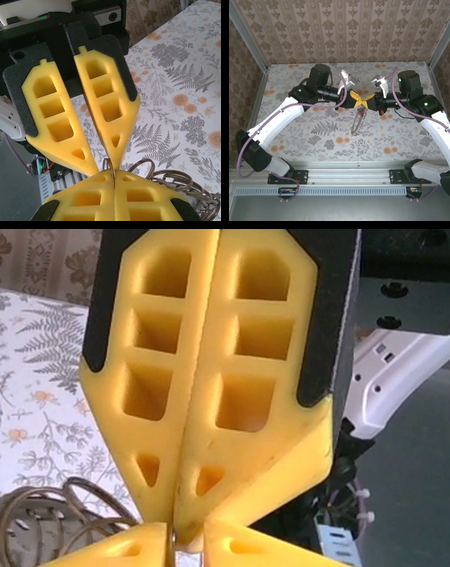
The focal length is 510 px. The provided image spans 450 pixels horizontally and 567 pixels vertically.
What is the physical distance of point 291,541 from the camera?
1.745ft

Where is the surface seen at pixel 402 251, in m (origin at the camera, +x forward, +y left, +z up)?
(0.127, -0.044, 0.036)

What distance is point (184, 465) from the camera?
0.094 metres

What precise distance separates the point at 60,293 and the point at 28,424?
269mm

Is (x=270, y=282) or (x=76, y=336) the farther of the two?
(x=76, y=336)

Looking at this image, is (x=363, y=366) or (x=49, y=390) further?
(x=49, y=390)

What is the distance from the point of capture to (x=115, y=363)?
0.100 metres

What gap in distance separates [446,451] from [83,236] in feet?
1.863

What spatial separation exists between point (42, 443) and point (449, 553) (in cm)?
45.9

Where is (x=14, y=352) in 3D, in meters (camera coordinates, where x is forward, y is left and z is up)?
(0.558, 0.240, 0.052)

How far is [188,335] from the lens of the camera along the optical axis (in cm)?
9.6

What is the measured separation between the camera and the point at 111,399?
10.0cm

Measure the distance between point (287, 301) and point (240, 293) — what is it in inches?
0.41

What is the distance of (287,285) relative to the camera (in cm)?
9.6

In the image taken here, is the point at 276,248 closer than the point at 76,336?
Yes

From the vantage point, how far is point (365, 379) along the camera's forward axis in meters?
0.431

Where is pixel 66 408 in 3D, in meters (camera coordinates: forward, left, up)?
(0.534, 0.171, -0.011)

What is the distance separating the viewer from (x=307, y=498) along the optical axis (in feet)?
1.678

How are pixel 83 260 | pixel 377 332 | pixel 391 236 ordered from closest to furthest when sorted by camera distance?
pixel 391 236 → pixel 377 332 → pixel 83 260

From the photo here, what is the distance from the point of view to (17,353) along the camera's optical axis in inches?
21.99

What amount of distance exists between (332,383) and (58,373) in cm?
51.7

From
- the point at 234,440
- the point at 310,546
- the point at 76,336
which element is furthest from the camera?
the point at 76,336

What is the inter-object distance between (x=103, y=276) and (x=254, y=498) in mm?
54
